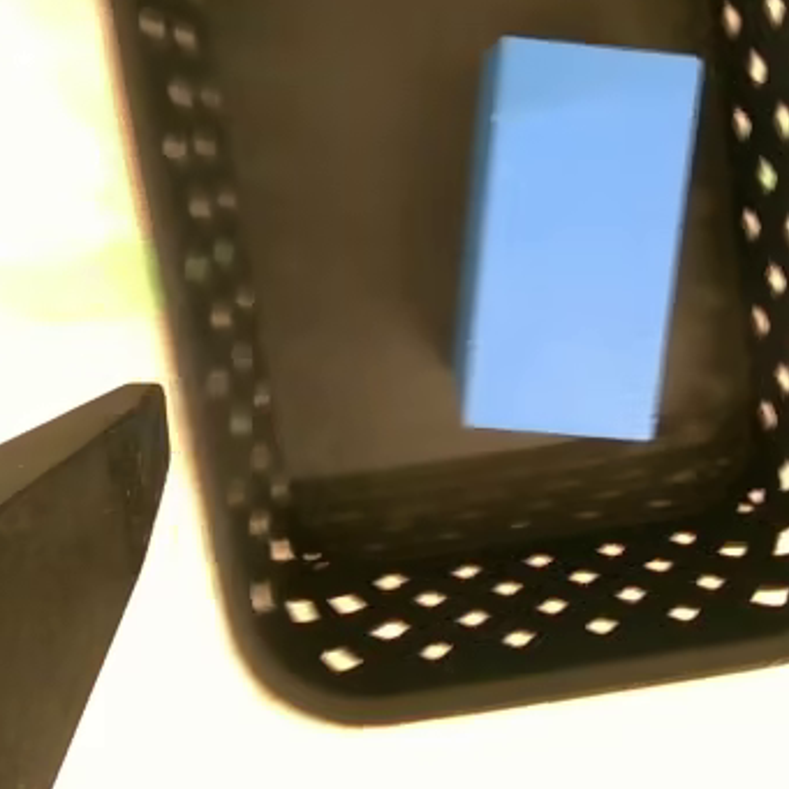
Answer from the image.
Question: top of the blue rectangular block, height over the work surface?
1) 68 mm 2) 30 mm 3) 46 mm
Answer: 3

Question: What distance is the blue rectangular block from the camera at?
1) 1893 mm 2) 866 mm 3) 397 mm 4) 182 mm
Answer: 4

